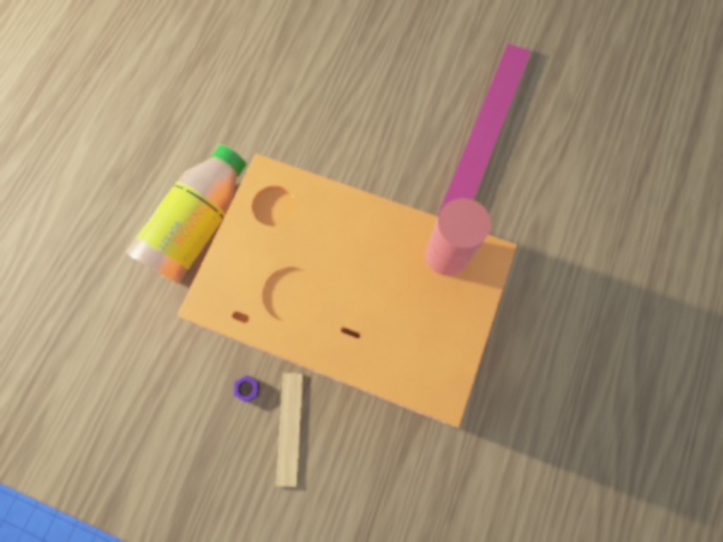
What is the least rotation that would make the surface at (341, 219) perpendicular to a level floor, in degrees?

About 90 degrees.

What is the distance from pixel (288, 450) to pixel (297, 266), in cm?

About 16 cm.

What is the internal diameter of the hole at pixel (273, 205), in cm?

About 3 cm.

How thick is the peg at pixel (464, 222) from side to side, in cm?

About 3 cm.

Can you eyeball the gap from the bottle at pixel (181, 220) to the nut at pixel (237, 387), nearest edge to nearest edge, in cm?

About 10 cm.

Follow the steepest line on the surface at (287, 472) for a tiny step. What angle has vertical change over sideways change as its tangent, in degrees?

About 0 degrees.

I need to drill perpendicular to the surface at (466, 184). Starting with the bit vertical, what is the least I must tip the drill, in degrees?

About 0 degrees.

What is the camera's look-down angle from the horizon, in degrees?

About 75 degrees.

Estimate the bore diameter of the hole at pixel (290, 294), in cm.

About 4 cm.

